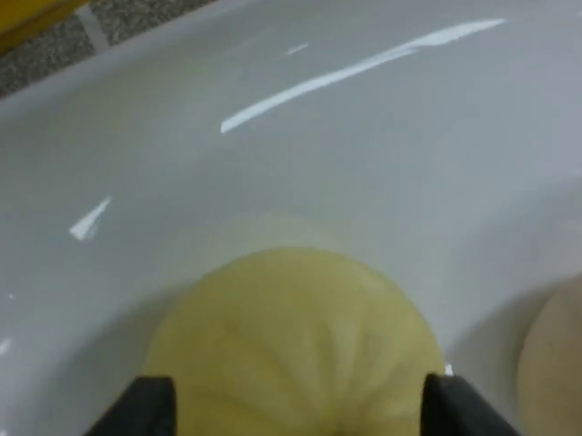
The camera is separated from the surface at (194,329) by 119mm.
Of the surface at (385,330) and the surface at (434,46), the one nearer the lens is the surface at (385,330).
The surface at (226,25) appears at a camera distance of 134mm.
From the lens, the surface at (197,97) is about 138mm away.
In camera coordinates, the surface at (196,260) has a depth of 147mm.
